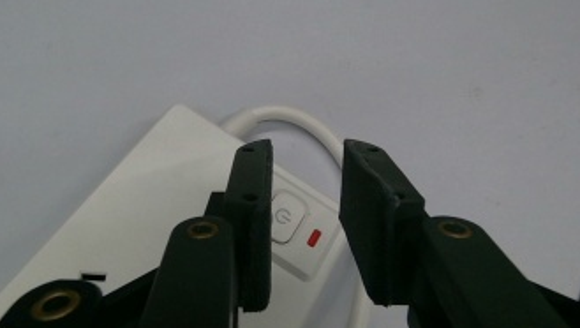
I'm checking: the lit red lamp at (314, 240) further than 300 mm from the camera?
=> No.
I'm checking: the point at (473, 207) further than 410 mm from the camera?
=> No.
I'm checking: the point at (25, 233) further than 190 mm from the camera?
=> No.
